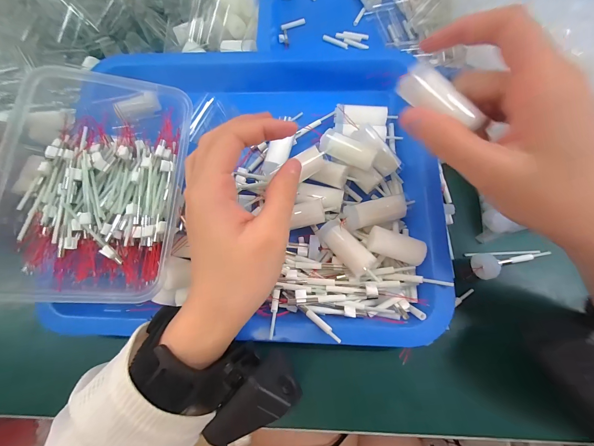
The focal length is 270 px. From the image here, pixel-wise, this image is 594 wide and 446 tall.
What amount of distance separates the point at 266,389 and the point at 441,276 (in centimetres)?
14.1

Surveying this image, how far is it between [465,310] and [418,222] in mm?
84

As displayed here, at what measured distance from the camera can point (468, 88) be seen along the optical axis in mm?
156

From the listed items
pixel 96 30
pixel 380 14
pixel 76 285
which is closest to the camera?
pixel 76 285

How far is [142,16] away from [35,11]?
0.406ft

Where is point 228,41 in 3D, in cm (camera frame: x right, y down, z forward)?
(-8.2, -21.8, 32.0)

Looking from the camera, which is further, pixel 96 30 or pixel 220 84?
pixel 96 30

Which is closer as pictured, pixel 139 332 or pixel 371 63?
pixel 139 332

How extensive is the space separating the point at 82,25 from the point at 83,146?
0.287m

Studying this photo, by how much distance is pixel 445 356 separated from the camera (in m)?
0.214

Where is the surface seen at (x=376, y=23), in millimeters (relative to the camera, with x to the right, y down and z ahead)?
(94, -236, 316)

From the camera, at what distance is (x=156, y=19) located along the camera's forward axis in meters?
0.373

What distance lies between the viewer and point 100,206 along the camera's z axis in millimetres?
203

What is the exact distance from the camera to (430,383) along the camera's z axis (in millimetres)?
209

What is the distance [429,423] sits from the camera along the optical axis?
196 millimetres

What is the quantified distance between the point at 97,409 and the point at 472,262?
27.4cm

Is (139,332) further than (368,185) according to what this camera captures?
No

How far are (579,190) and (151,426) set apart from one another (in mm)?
241

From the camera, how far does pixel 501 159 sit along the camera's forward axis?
133 millimetres

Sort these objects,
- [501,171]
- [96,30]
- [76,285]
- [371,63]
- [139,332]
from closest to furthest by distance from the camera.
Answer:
[501,171], [139,332], [76,285], [371,63], [96,30]

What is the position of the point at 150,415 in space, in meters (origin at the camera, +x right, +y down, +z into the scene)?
(-0.076, 0.099, 0.138)

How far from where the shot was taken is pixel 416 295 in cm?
20.9

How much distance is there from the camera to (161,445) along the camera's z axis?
0.478 ft
